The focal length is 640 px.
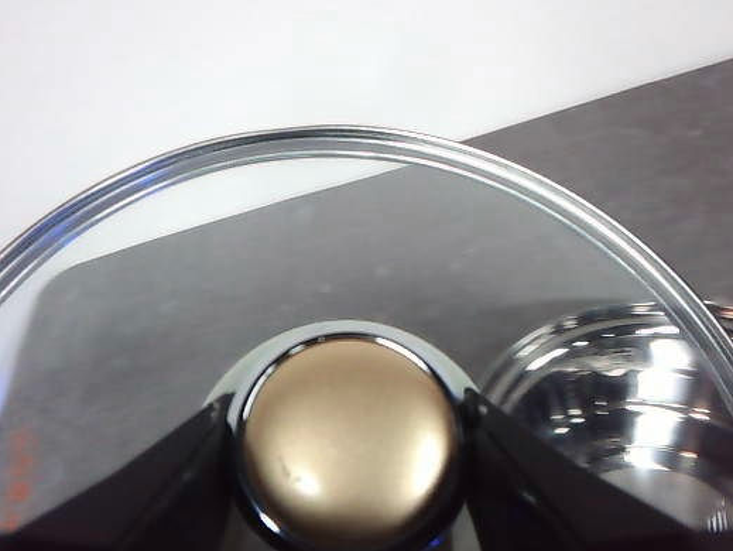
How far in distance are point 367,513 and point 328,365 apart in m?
0.03

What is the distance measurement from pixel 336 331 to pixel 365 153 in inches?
2.89

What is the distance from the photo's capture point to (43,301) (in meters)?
0.82

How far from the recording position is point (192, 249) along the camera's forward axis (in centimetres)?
83.8

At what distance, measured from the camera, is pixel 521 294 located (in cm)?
65.2

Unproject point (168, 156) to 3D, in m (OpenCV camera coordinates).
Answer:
(-0.050, -0.030, 0.163)

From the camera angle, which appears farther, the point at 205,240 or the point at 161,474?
the point at 205,240

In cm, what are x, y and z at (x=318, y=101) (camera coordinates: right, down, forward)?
(-6.0, -21.7, 79.9)

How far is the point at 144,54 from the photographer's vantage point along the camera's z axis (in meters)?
0.72

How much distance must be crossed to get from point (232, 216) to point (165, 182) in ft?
2.36

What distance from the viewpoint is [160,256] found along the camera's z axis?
0.84 meters

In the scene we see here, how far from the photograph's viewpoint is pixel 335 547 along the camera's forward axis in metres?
0.10

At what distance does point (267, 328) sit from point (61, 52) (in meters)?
0.38

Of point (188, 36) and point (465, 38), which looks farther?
point (465, 38)

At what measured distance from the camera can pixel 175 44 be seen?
0.72 meters

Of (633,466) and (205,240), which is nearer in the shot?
(633,466)

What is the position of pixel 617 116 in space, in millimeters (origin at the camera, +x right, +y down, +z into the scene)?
(330, -209, 859)

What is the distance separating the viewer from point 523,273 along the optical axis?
674 mm

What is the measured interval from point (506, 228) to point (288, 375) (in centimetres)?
64.7

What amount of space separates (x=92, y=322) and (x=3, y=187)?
0.20m

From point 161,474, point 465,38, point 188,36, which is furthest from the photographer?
point 465,38

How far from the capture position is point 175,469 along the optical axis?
0.10m

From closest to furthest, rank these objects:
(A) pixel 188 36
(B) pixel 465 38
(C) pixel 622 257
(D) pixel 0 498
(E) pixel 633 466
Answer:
(C) pixel 622 257 → (E) pixel 633 466 → (D) pixel 0 498 → (A) pixel 188 36 → (B) pixel 465 38
